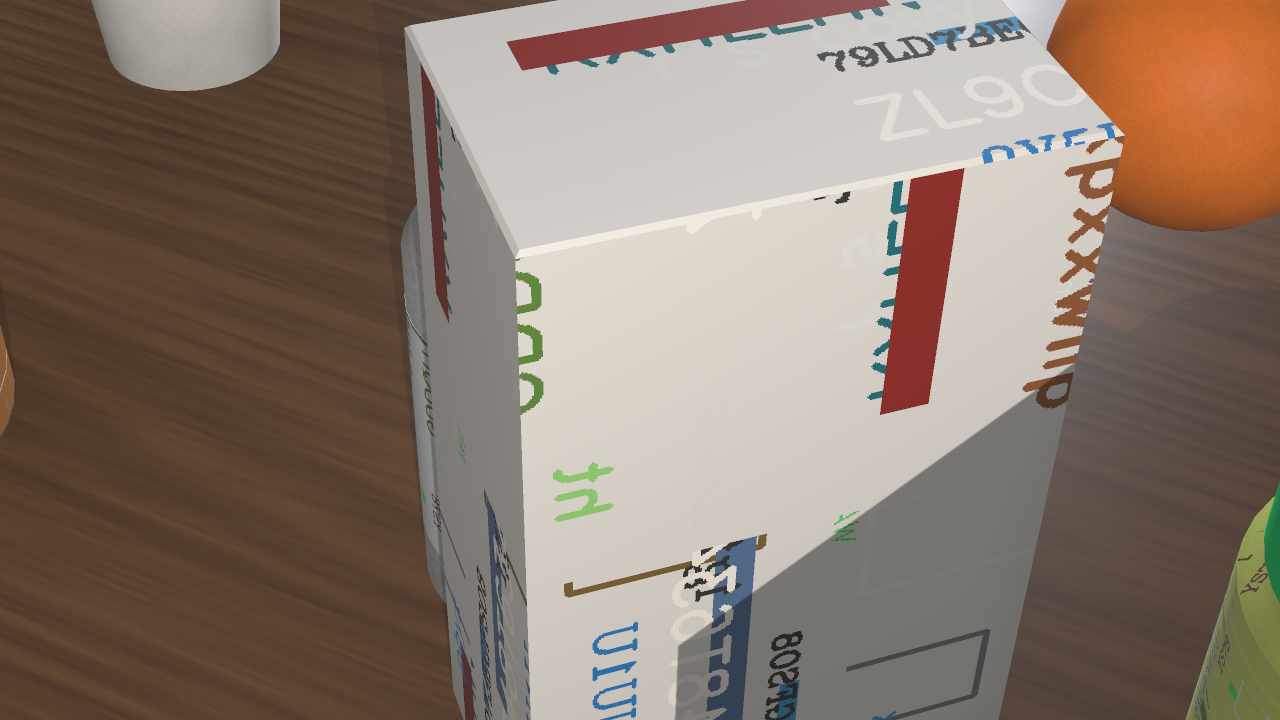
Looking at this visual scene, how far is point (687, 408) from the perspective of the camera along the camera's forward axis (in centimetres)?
29.5

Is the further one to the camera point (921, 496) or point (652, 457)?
point (921, 496)

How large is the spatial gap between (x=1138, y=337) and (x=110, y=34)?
305mm

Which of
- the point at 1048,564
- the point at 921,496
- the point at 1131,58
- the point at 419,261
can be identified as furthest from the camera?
the point at 1131,58

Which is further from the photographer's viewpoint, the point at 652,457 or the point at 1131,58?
the point at 1131,58

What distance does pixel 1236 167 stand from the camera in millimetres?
495

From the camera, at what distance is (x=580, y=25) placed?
0.308 metres

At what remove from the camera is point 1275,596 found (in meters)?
0.307

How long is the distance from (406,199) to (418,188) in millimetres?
220

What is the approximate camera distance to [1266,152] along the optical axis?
0.493m

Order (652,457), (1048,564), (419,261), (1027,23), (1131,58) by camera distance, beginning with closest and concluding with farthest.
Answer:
(652,457), (419,261), (1048,564), (1131,58), (1027,23)

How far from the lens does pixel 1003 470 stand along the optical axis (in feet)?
1.084

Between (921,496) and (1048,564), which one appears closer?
(921,496)

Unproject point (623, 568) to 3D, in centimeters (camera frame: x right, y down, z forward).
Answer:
(-0.3, 3.3, 31.4)

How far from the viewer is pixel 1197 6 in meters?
0.490

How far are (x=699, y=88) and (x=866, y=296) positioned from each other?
40 mm

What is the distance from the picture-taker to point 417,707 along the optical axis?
41.3 cm

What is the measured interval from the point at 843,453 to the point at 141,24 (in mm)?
326

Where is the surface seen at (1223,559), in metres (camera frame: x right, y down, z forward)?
(0.132, 0.045, 0.448)

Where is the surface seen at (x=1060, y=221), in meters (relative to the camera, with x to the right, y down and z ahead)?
(0.063, -0.021, 0.296)

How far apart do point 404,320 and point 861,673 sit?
19.3cm

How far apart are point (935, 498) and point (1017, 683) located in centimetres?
10.6

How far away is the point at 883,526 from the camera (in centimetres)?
32.9
